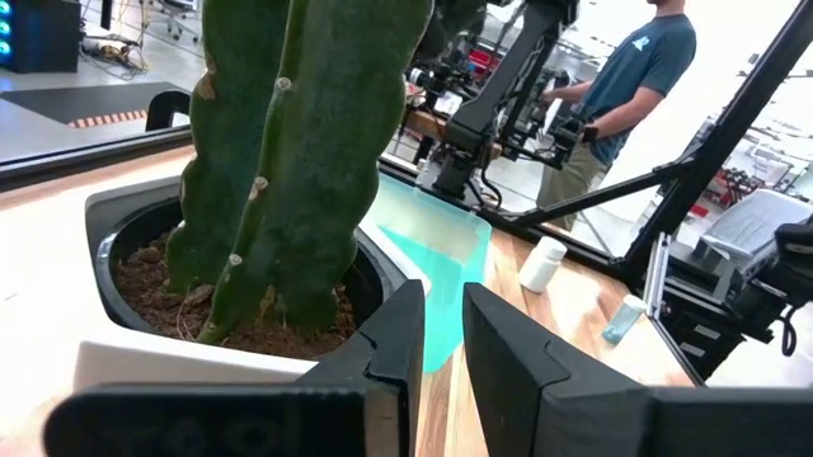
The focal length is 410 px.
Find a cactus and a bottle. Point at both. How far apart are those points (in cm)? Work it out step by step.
Cactus: at (302, 196), depth ~ 14.4 cm
Bottle: at (633, 306), depth ~ 51.4 cm
Offset across the image ~ 33.6 cm
Depth offset = 51.4 - 14.4 = 37.0 cm
Distance = sqrt(offset across the image**2 + depth offset**2) = sqrt(33.6**2 + 37.0**2) = 50.0 cm
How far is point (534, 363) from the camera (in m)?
0.06
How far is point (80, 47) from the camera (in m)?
2.96
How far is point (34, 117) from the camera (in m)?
2.24
